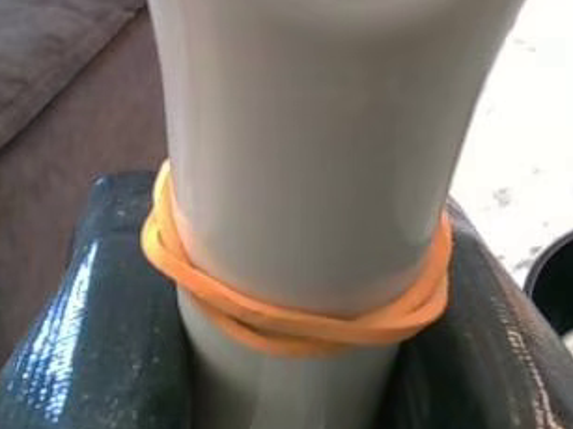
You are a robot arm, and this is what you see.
**is the point at 525,235 behind the point at 355,110 depth-wise
(A) No
(B) Yes**
(B)

**how far away is the point at 327,428 from the camera in this shot
(A) 7 centimeters
(B) 14 centimeters
(C) 28 centimeters**
(A)

**I need to know: is the point at 376,416 over 18 centimeters from the camera?
(A) Yes
(B) No**
(B)

**How far away does the point at 504,291 sit from the point where this was shot?
(A) 13 centimeters
(B) 3 centimeters
(C) 5 centimeters
(D) 8 centimeters**
(D)

**What's the z-distance of the point at 331,116 from the camera?
(A) 3 centimeters
(B) 4 centimeters
(C) 7 centimeters
(D) 2 centimeters**
(C)

